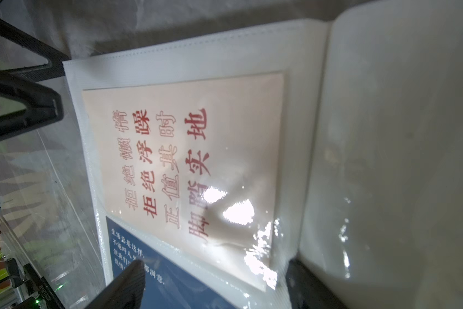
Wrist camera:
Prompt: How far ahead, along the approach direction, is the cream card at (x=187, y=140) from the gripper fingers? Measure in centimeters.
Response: 2 centimeters

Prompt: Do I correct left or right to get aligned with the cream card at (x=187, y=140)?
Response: Left

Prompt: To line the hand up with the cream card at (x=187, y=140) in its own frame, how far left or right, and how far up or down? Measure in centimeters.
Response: 1 centimeter to the left and 6 centimeters up

